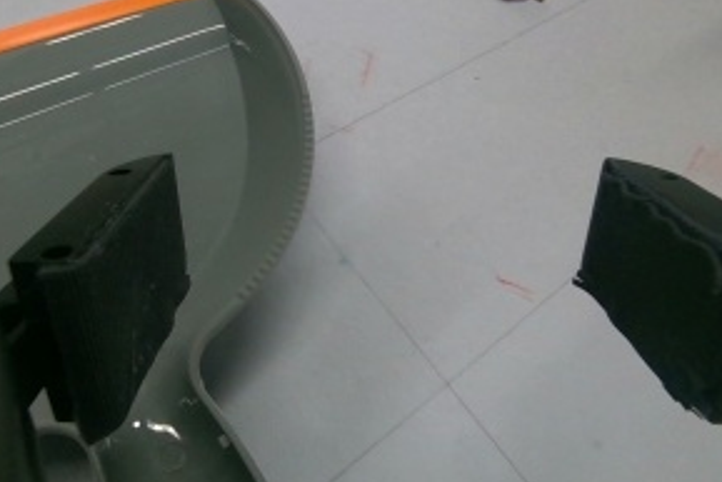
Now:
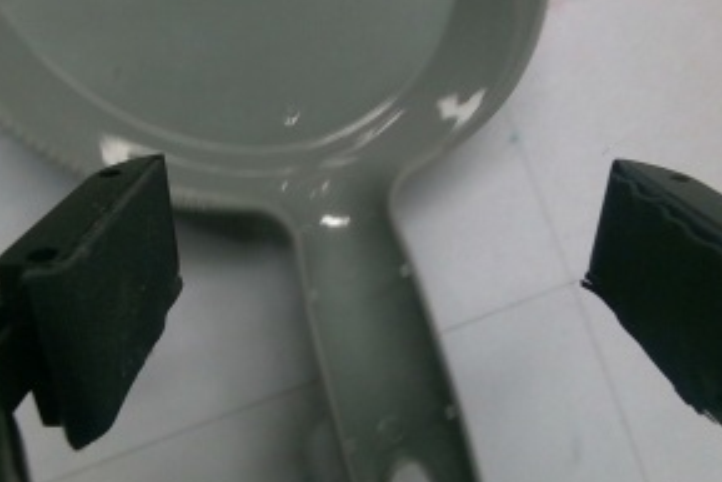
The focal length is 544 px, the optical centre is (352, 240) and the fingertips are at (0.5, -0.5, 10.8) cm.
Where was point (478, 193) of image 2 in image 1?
[321, 325]
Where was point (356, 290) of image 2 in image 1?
[190, 478]
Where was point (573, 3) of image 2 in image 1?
[363, 122]
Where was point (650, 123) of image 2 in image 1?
[470, 204]
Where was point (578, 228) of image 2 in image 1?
[435, 328]
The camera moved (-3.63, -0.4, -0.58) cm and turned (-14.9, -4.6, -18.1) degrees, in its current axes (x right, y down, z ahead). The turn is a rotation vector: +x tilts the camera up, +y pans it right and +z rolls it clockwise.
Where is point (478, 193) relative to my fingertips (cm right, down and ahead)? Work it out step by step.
In image 1: (321, 325)
Lens distortion: small
With the camera's turn undone = (321, 325) rotated by (14.9, 4.6, 18.1) degrees = (362, 178)
Disparity in x = 362 - 478 = -116 px
Pixels from centre = 362 - 352 = 10 px
Depth = (focal length · move right - pixels from centre · move ahead) / disparity = (544 · (-3.63) - 10 · (-0.58)) / (-116) = (-1974.72 - (-5.8)) / (-116) = -1968.92 / (-116) = 17.0 cm
Right of the camera = (x - centre x) · depth / focal length = (478 - 352) · 17.0 / 544 = 3.9 cm
Down from the camera = (y - centre y) · depth / focal length = (193 - 240) · 17.0 / 544 = -1.5 cm
From the fingertips = (right, down, depth) - fingertips = (3.9, -1.5, 17.0) - (0.5, -0.5, 10.8) = (3.4, -1.0, 6.2) cm
Between the fingers? no
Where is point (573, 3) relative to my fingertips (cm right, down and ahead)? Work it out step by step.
In image 1: (363, 122)
Lens distortion: small
With the camera's turn undone = (363, 122) rotated by (14.9, 4.6, 18.1) degrees = (473, -20)
Disparity in x = 473 - 573 = -100 px
Pixels from centre = 473 - 352 = 121 px
Depth = (focal length · move right - pixels from centre · move ahead) / disparity = (544 · (-3.63) - 121 · (-0.58)) / (-100) = (-1974.72 - (-70.18)) / (-100) = -1904.54 / (-100) = 19.0 cm
Right of the camera = (x - centre x) · depth / focal length = (573 - 352) · 19.0 / 544 = 7.7 cm
Down from the camera = (y - centre y) · depth / focal length = (3 - 240) · 19.0 / 544 = -8.3 cm
From the fingertips = (right, down, depth) - fingertips = (7.7, -8.3, 19.0) - (0.5, -0.5, 10.8) = (7.2, -7.8, 8.2) cm
Between the fingers? no
